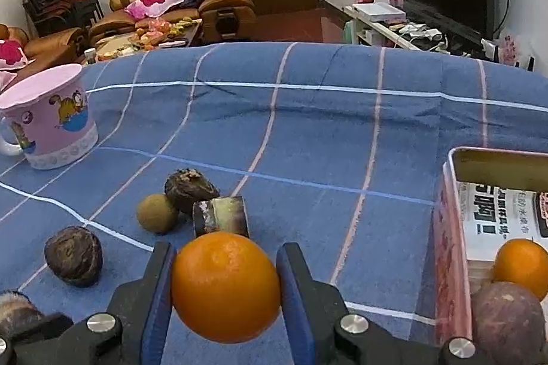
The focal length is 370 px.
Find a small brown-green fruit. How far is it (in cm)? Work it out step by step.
Position in the image: (158, 215)
Edges: (142, 200), (171, 228)
Size in the image = sqrt((171 - 142)**2 + (228 - 200)**2) = 40 px
Actual size ~ 2.7 cm
Distance from the camera = focal length * actual size / size in the image = 370 * 2.7 / 40 = 25.0 cm
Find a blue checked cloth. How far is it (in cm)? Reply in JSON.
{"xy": [334, 142], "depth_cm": 28.3}
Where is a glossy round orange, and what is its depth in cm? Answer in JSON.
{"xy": [523, 263], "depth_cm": 13.1}
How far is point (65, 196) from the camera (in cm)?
30.2
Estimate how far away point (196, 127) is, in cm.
34.8
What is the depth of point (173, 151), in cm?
33.0
